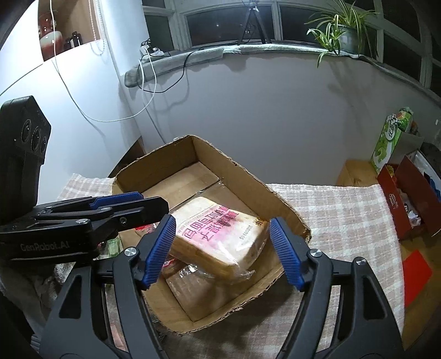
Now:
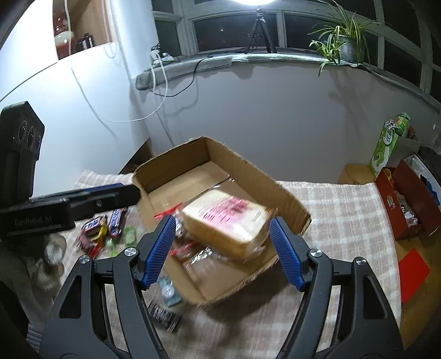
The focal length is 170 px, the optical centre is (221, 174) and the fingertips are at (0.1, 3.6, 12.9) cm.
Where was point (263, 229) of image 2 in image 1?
[253, 247]
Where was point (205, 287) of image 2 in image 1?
[191, 307]
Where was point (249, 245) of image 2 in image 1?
[236, 268]
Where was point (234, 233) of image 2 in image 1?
[218, 253]
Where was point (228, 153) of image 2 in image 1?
[216, 153]
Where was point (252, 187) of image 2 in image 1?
[243, 193]
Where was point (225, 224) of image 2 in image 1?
[207, 243]
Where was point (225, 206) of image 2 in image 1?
[210, 218]
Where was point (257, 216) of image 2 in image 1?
[247, 232]
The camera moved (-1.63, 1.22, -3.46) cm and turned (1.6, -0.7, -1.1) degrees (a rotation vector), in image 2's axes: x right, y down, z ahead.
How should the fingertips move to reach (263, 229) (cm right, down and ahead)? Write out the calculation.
In image 1: (253, 247)
Lens distortion: small
With the camera's turn undone = (253, 247) rotated by (-1.6, 0.7, 1.1) degrees = (254, 254)
Disparity in y = 254 − 229 = 25 px
Pixels from centre = 254 − 174 = 80 px
Depth = (focal length × move down − pixels from centre × move ahead) ÷ disparity = (170 × 1.22 − 80 × (-3.46)) ÷ 25 = (207.4 − (-276.8)) ÷ 25 = 484.2 ÷ 25 = 19.4 cm
Right of the camera ≈ 5.0 cm
Down from the camera ≈ 6.6 cm
From the fingertips = (right, down, depth) − fingertips = (5.0, 6.6, 19.4) − (0.1, 3.6, 12.9) = (4.9, 3.0, 6.5) cm
Is that point where the fingertips would close? no
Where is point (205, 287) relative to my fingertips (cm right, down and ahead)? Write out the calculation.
In image 1: (191, 307)
Lens distortion: too large to triangulate
Depth ≈ 17.9 cm
Right of the camera ≈ -2.0 cm
Down from the camera ≈ 14.2 cm
From the fingertips = (right, down, depth) − fingertips = (-2.0, 14.2, 17.9) − (0.1, 3.6, 12.9) = (-2.1, 10.6, 5.0) cm
Is that point where the fingertips would close? no
